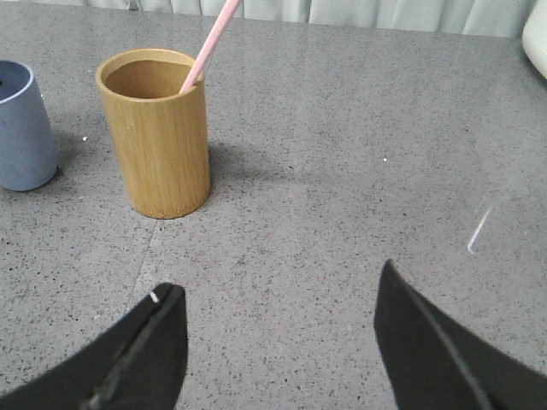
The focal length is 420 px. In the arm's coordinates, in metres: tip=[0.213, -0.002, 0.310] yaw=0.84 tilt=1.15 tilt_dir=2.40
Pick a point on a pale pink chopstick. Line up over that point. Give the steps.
Pale pink chopstick: pixel (212, 40)
Going straight down, the gripper lands: below the image
Error right in the image: about -0.042 m
Error up in the image: about 0.223 m
Image right, in the arm's axes = (cos(yaw), sin(yaw)) = (cos(0.84), sin(0.84)) = (0.667, 0.745)
Image up, in the arm's axes = (-sin(yaw), cos(yaw)) = (-0.745, 0.667)
Move = error right * image right + error up * image up = -0.042 * (0.667, 0.745) + 0.223 * (-0.745, 0.667) = (-0.194, 0.117) m
New position = tip + move = (0.213, -0.002) + (-0.194, 0.117) = (0.019, 0.115) m
Length of the move = sqrt((-0.194)^2 + 0.117^2) = 0.227 m
Lined up already (within 0.02 m)? 0.227 >= 0.02, so no
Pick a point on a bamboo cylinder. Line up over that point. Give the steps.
Bamboo cylinder: pixel (158, 136)
Going straight down, the gripper lands: below the image
Error right in the image: about -0.089 m
Error up in the image: about 0.205 m
Image right, in the arm's axes = (cos(yaw), sin(yaw)) = (cos(0.84), sin(0.84)) = (0.667, 0.745)
Image up, in the arm's axes = (-sin(yaw), cos(yaw)) = (-0.745, 0.667)
Move = error right * image right + error up * image up = -0.089 * (0.667, 0.745) + 0.205 * (-0.745, 0.667) = (-0.212, 0.070) m
New position = tip + move = (0.213, -0.002) + (-0.212, 0.070) = (0.001, 0.068) m
Length of the move = sqrt((-0.212)^2 + 0.070^2) = 0.223 m
Lined up already (within 0.02 m)? 0.223 >= 0.02, so no
